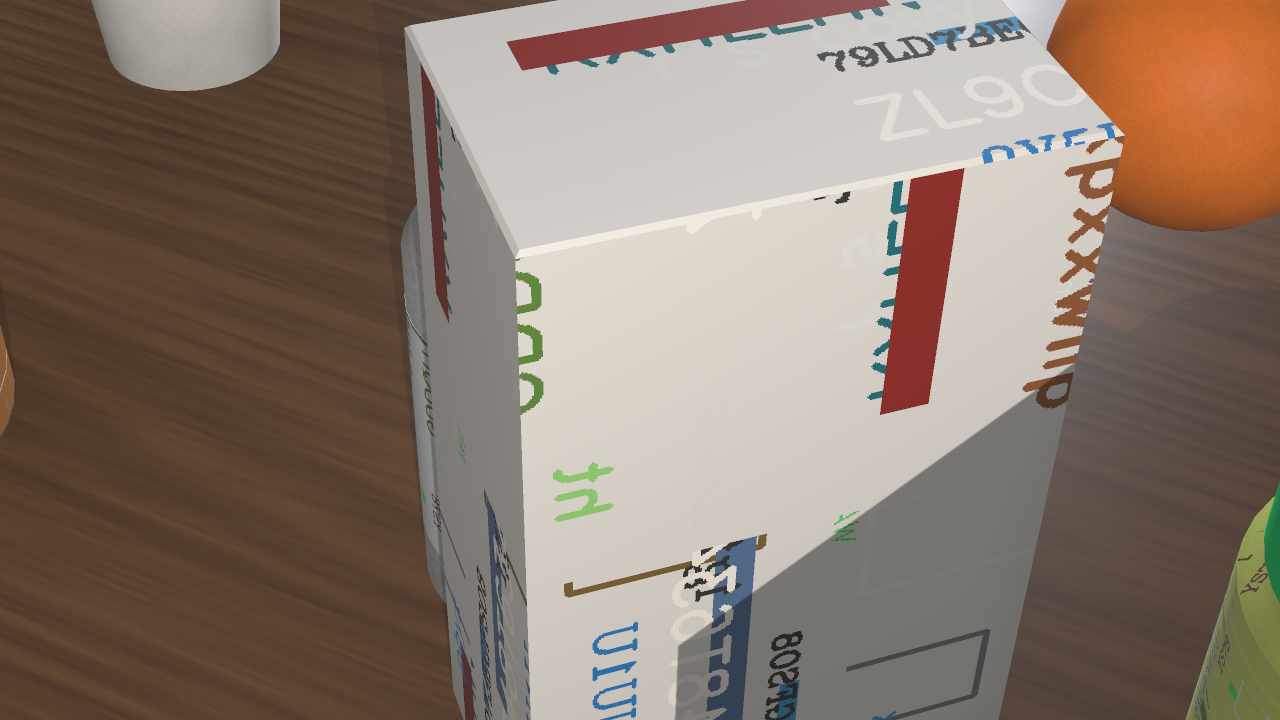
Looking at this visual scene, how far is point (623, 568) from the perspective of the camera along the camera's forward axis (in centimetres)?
31.4

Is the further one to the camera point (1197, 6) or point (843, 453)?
point (1197, 6)

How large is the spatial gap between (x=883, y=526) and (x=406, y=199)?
250mm

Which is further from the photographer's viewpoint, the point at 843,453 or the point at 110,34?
the point at 110,34

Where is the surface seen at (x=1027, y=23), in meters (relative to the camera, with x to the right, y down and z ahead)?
(0.121, -0.105, 0.617)

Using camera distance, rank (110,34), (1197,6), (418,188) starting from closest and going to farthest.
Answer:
(418,188), (1197,6), (110,34)

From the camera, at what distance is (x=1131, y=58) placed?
0.495 metres

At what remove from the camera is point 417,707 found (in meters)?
0.413

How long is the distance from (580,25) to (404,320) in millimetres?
209

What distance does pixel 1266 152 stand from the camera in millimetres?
493

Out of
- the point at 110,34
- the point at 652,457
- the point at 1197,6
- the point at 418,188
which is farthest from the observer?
the point at 110,34

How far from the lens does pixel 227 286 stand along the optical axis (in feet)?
1.689

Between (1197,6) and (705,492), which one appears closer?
(705,492)

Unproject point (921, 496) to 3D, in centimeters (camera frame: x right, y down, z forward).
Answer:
(4.7, 2.3, 32.7)

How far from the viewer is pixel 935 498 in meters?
0.329

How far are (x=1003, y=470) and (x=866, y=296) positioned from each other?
54 mm

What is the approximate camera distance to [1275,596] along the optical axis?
0.307m

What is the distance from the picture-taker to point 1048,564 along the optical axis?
44.6 cm

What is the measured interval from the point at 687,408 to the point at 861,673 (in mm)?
84

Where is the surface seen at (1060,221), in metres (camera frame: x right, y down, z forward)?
(0.063, -0.021, 0.296)

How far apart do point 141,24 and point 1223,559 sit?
33.1cm

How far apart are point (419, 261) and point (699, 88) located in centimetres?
9.8

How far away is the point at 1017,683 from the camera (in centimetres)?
42.0
